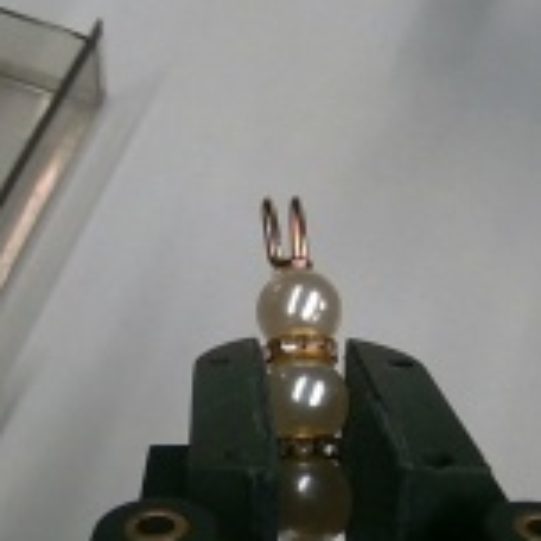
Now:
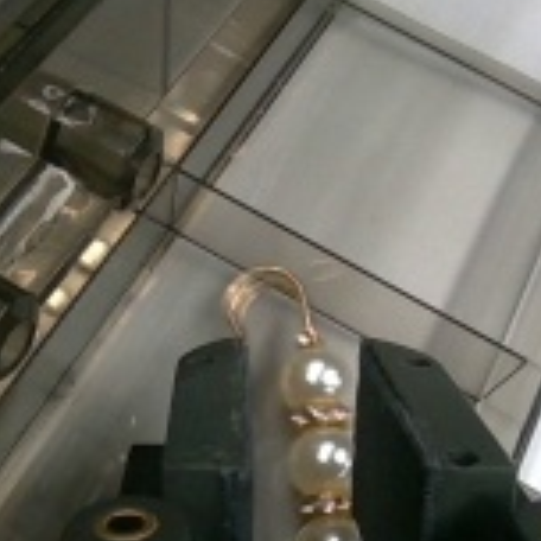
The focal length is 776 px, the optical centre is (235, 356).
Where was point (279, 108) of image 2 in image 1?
out of view
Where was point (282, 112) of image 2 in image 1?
out of view
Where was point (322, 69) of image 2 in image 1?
out of view
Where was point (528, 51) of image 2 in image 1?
[35, 59]
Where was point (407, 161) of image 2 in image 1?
out of view
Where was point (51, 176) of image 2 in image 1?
out of view
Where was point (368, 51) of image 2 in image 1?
out of view
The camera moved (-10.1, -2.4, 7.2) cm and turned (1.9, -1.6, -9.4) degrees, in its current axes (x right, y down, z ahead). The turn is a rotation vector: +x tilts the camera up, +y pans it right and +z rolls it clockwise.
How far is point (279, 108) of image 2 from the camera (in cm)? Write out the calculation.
In image 1: out of view, so can't triangulate
Depth by eye ≈ 16.1 cm
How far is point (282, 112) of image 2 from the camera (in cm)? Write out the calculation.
In image 1: out of view, so can't triangulate
Depth by eye ≈ 16.1 cm
